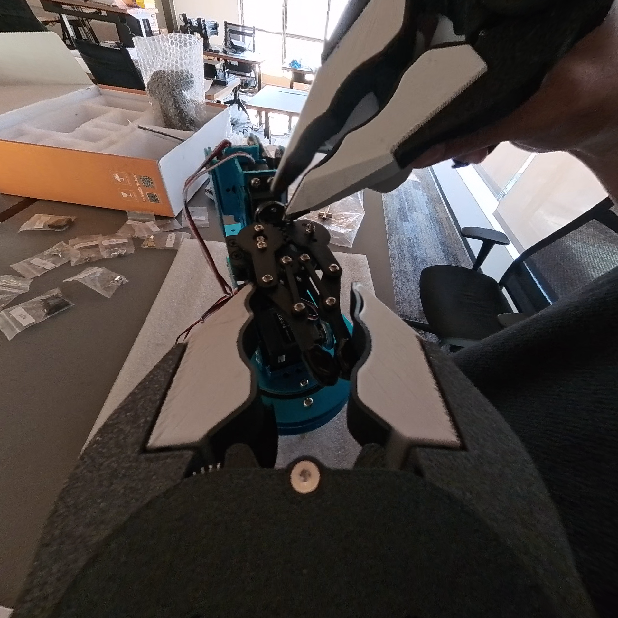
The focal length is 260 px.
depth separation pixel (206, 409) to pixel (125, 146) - 14.3 inches
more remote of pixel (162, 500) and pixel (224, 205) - pixel (224, 205)
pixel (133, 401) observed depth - 2.8 inches
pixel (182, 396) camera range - 2.8 inches
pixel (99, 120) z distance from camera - 18.8 inches
